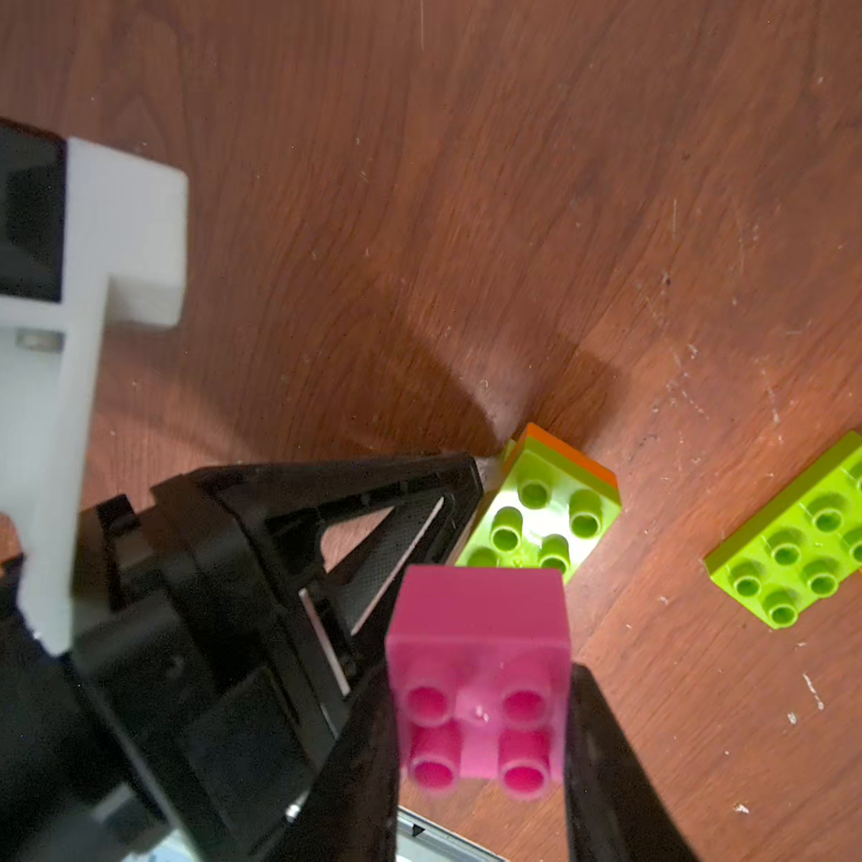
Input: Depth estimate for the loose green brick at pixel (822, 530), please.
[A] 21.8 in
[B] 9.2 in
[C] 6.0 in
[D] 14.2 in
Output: [C]
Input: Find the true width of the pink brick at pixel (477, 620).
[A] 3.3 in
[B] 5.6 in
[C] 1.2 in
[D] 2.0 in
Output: [C]
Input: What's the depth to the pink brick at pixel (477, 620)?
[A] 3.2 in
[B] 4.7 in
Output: [A]
